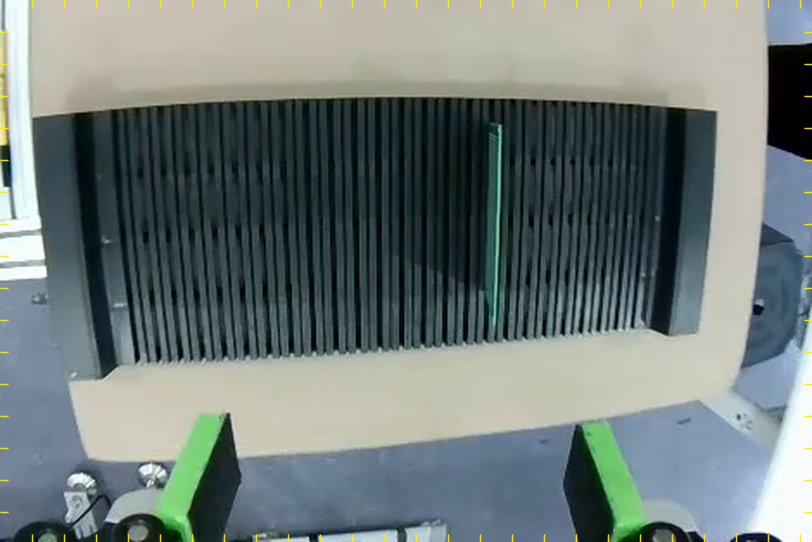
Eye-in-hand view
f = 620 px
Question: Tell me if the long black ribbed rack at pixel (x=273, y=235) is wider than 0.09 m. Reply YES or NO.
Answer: YES

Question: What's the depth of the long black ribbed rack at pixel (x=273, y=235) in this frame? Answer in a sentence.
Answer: The long black ribbed rack at pixel (x=273, y=235) sits about 0.409 m away.

